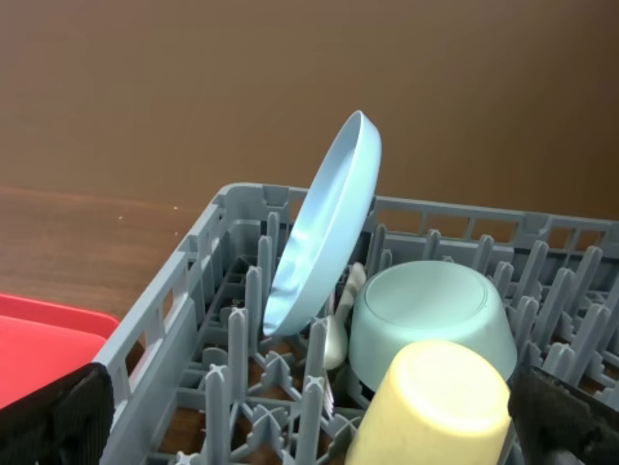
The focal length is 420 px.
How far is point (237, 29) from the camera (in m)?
0.521
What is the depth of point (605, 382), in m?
0.350
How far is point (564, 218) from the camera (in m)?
0.448
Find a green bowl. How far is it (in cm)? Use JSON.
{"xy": [432, 317], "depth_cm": 26.3}
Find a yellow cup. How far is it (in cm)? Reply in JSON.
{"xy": [437, 407], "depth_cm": 18.0}
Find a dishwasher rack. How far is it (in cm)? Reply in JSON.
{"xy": [200, 246], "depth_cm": 34.7}
